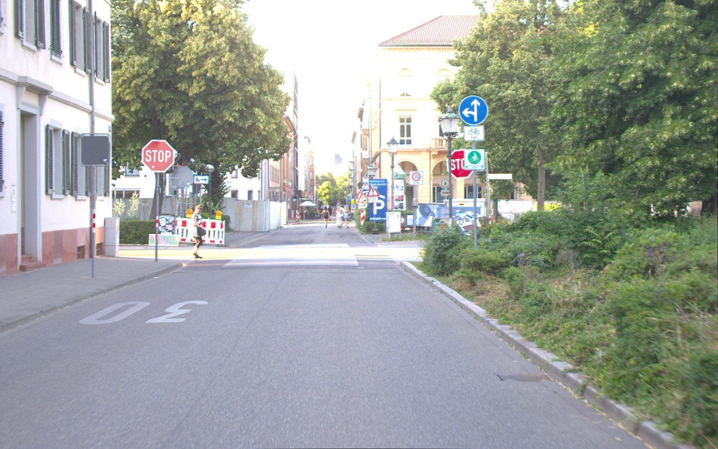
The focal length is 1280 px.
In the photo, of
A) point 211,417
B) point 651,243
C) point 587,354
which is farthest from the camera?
point 651,243

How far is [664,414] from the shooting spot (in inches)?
348

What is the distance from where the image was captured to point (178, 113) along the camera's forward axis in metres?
61.2

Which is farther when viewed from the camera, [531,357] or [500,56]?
[500,56]

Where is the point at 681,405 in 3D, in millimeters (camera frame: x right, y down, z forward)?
(2219, 1253, 8738)

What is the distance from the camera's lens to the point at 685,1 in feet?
85.4

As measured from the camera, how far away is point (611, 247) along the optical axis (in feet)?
71.2

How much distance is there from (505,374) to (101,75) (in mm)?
25242

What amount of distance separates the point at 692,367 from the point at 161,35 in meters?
45.8

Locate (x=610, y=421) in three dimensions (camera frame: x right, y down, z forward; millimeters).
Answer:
(1910, 1505, 9625)

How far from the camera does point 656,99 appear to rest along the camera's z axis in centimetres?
2517

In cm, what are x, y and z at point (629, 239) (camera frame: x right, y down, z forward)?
(458, 32, 2151)

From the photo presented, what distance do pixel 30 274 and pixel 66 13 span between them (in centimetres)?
755

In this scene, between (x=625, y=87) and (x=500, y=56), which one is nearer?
(x=625, y=87)

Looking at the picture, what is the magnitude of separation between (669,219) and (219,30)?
31132 mm

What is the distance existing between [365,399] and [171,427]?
2.00m

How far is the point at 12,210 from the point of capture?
26228 mm

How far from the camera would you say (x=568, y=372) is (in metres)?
11.8

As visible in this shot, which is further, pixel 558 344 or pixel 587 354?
pixel 558 344

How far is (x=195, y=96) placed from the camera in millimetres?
54162

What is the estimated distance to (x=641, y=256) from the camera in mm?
19502

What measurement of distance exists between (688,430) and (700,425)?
0.30ft

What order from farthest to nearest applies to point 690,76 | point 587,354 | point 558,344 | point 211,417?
point 690,76
point 558,344
point 587,354
point 211,417
